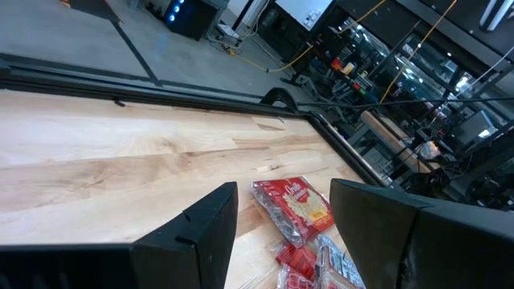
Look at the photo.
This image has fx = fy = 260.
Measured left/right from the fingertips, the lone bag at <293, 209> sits 3.9 centimetres right.
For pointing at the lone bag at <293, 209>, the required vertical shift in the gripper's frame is down.
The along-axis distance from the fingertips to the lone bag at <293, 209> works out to 22.9 centimetres.
